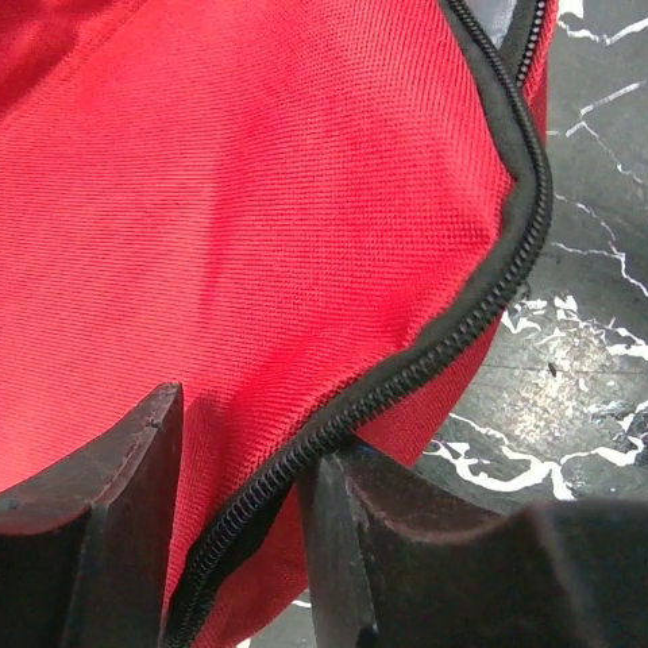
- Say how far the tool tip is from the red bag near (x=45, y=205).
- Distance is 94 mm.
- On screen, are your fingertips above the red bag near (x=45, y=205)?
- No.
